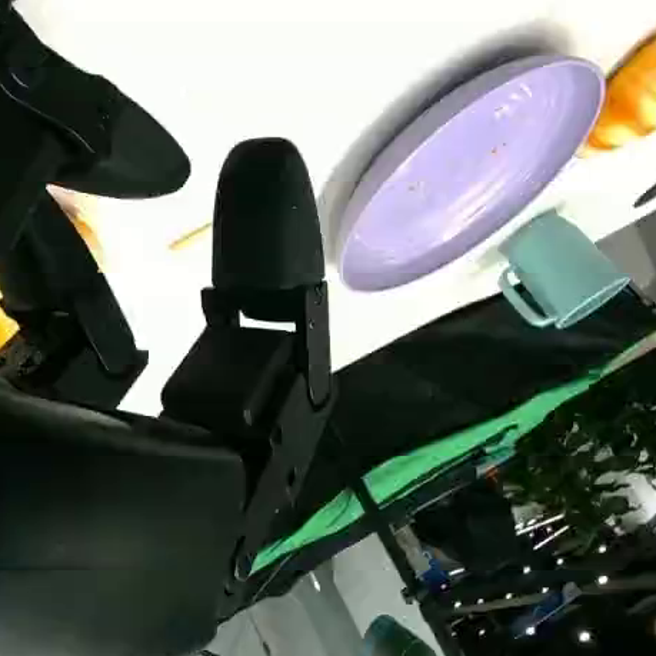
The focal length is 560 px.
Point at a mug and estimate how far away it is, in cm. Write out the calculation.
Pixel: (566, 275)
Edges: (514, 308), (591, 241)
Size in pixels = √((591 - 514)² + (308 - 241)²) = 102 px
Real size ≈ 9.3 cm
Distance from the camera = focal length × real size / size in pixels = 560 × 9.3 / 102 = 51.1 cm
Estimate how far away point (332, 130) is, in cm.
28.1
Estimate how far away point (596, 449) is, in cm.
360.7
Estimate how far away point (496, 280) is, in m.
0.656
